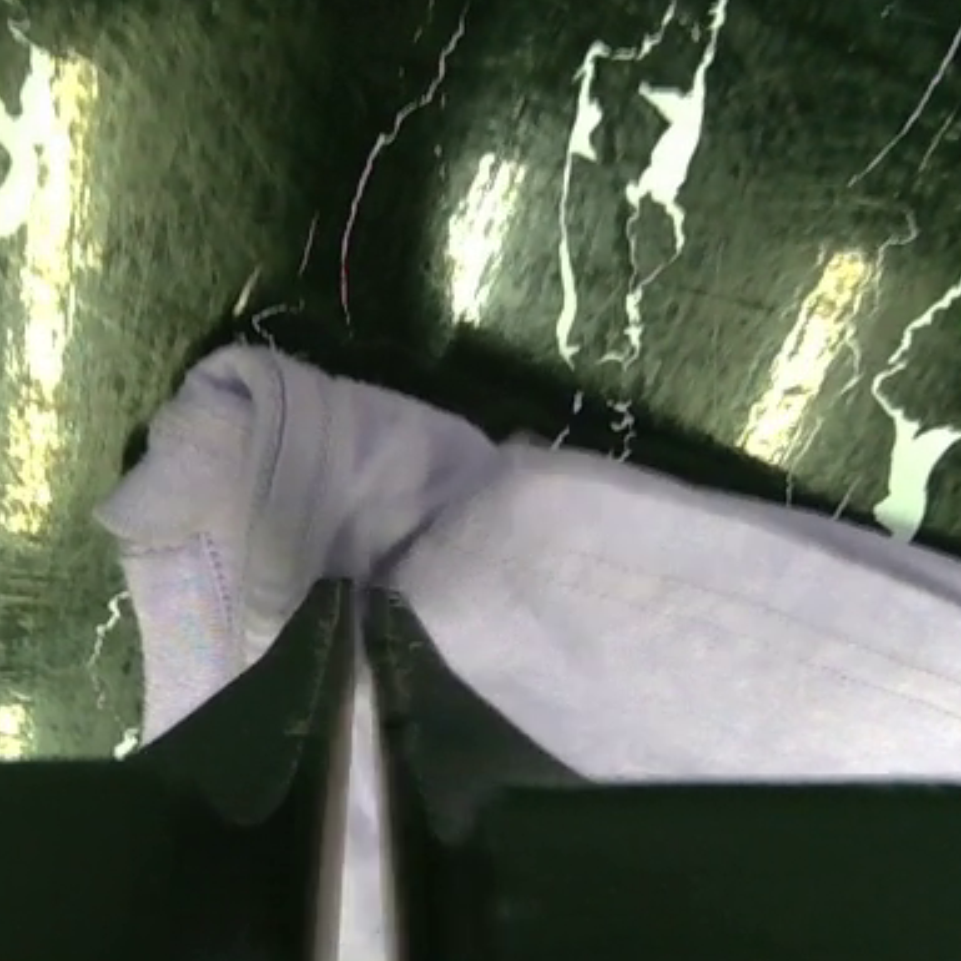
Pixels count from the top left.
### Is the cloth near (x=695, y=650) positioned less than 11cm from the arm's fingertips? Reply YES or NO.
YES

